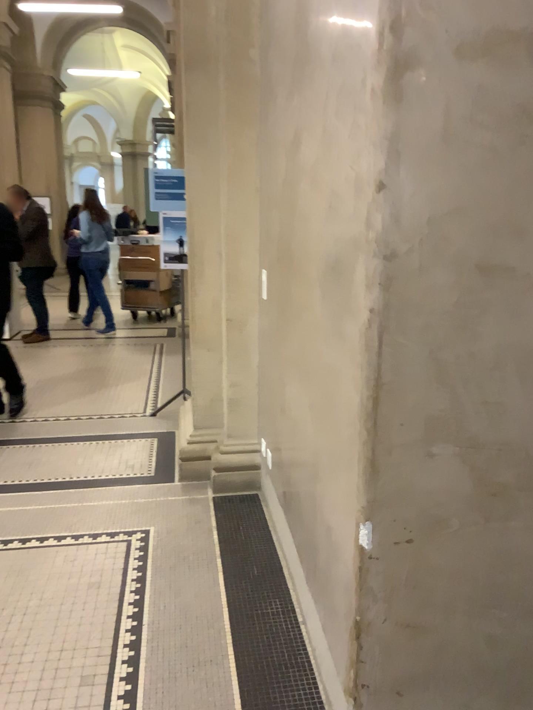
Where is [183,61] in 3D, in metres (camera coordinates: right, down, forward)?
(-0.43, -1.48, 3.02)

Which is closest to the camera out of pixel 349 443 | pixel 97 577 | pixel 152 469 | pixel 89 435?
pixel 349 443

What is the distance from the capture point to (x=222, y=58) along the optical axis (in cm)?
291

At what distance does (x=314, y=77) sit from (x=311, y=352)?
0.85 m

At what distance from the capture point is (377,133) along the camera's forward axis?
4.16 feet

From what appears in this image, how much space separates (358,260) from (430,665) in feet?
3.47

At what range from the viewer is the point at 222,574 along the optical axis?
2.52 m

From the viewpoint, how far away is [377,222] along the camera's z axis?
1303 mm

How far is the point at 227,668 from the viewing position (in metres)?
2.00

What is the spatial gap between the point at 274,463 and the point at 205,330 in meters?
0.91

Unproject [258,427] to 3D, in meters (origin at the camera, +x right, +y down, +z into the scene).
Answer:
(-0.05, 0.39, 3.16)

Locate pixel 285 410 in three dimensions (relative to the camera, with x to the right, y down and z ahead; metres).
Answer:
(0.07, 0.23, 2.41)

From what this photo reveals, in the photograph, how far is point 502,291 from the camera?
4.29 ft

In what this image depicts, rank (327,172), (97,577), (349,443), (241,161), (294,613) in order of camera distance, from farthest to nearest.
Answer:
1. (241,161)
2. (97,577)
3. (294,613)
4. (327,172)
5. (349,443)

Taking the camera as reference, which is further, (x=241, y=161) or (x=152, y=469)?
(x=152, y=469)

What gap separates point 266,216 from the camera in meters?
2.67

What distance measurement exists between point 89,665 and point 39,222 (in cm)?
332

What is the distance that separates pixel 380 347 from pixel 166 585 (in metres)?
1.60

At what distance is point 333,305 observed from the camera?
1.68 meters

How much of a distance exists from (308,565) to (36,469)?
2.16m

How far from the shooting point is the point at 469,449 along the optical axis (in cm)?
140

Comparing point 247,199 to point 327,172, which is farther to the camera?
point 247,199

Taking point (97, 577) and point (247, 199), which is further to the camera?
point (247, 199)
